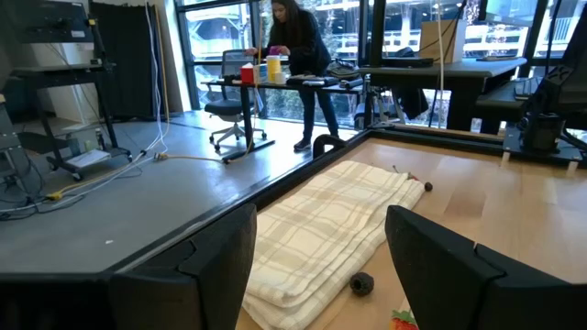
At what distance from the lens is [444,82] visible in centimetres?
99.1

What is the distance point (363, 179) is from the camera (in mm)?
461

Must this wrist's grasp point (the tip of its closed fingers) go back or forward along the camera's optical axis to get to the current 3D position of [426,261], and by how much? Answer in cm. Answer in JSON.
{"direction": "back", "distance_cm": 3.1}

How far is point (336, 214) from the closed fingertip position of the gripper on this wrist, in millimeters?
279

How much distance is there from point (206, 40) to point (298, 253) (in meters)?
4.502

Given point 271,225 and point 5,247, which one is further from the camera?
point 5,247

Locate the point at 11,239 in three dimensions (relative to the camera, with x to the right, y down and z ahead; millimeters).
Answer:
(-1762, 444, 1820)

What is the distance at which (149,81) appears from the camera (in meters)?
3.755

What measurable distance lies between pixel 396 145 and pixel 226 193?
69.10 inches

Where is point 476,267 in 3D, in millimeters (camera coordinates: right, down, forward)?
(38, 21, 62)

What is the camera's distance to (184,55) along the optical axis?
4.320 m

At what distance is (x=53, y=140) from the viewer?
2.596 m

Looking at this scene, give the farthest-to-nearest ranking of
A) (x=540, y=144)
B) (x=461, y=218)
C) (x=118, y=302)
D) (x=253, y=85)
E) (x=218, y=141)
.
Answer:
(x=218, y=141), (x=253, y=85), (x=540, y=144), (x=461, y=218), (x=118, y=302)

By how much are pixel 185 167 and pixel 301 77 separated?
4.477 ft

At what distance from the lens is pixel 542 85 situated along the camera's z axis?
0.567 meters

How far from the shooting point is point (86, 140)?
9.808ft

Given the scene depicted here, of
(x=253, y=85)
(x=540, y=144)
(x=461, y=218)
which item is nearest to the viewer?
(x=461, y=218)

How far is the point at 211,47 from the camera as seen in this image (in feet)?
13.799

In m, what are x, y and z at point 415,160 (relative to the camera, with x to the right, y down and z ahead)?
(0.253, -0.015, 0.632)

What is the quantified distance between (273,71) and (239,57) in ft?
2.775

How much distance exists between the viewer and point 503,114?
0.894 meters

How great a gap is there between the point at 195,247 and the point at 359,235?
0.979 ft

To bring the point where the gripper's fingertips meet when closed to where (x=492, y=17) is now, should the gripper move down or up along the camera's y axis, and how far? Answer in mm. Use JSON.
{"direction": "up", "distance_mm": 442}

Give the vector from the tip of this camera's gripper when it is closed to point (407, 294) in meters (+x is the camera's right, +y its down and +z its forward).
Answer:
(0.024, 0.019, -0.020)

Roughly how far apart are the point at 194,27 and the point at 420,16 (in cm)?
299.7

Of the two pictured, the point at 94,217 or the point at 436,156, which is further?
the point at 94,217

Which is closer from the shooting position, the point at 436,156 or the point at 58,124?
the point at 436,156
